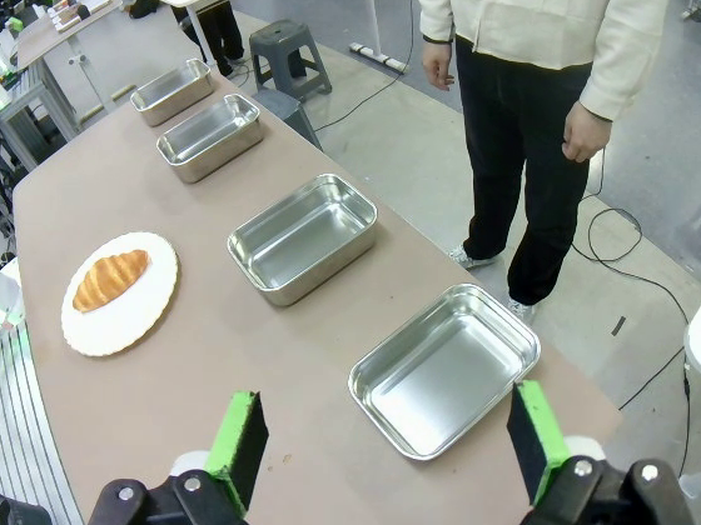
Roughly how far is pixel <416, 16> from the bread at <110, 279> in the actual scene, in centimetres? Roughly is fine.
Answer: 299 cm.
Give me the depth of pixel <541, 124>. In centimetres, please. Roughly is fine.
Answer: 85 cm.
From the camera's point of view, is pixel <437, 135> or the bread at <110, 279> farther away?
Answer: Pixel <437, 135>.
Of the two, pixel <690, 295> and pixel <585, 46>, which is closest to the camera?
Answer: Pixel <585, 46>.
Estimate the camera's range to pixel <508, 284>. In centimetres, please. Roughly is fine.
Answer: 142 cm.
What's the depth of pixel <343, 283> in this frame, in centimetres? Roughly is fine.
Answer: 59 cm.
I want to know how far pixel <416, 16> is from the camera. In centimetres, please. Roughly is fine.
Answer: 288 cm.
